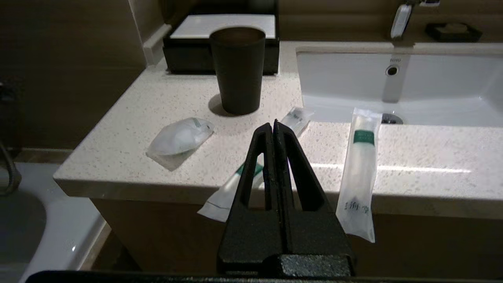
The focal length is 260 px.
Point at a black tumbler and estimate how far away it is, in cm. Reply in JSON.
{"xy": [238, 66], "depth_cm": 33.2}
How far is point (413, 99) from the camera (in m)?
0.648
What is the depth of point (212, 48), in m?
0.333
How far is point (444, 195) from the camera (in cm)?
27.7
